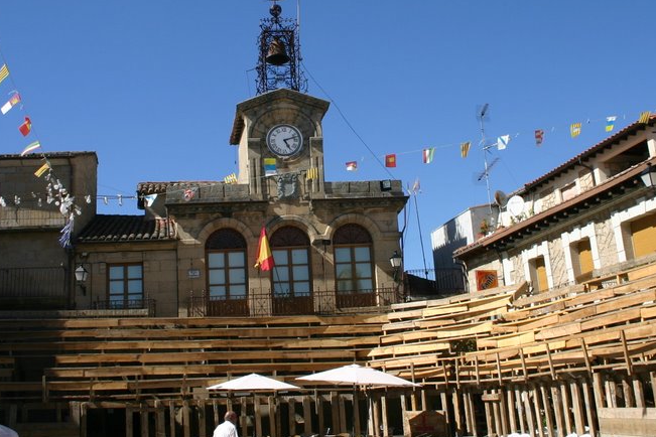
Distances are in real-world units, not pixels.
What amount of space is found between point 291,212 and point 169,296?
4.87 meters

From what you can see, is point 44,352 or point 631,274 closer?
point 631,274

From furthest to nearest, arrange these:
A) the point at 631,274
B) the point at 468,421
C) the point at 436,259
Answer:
1. the point at 436,259
2. the point at 468,421
3. the point at 631,274

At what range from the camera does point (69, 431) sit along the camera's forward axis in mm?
20764

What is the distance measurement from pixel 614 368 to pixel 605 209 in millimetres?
8533

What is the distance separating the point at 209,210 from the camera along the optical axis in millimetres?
28102

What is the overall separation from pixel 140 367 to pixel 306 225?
796 cm

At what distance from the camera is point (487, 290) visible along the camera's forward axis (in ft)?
77.2

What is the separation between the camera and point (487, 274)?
28.1 meters

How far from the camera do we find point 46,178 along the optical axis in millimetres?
28636

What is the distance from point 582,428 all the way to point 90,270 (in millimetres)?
17711

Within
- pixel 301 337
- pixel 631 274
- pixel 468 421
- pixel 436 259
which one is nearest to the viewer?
pixel 631 274

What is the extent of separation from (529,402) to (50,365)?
13812 millimetres

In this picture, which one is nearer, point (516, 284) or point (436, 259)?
point (516, 284)

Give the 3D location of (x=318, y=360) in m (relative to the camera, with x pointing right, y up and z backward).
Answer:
(-0.25, -4.06, -24.17)

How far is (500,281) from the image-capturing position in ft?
90.7

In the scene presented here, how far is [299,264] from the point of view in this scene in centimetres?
2827

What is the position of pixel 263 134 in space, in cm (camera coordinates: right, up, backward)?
(-226, 295, -2928)

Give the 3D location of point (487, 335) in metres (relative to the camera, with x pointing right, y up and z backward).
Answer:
(4.07, -2.99, -21.52)

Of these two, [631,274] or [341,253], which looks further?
[341,253]

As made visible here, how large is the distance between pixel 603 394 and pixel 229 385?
790 cm

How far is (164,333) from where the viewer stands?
80.1 ft

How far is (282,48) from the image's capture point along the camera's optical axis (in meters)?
30.8
